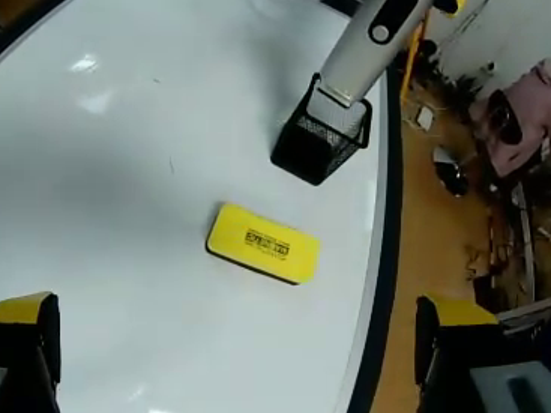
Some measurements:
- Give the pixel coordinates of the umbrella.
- This photo doesn't show any umbrella.
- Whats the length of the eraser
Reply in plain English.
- Roughly 4.5 inches.
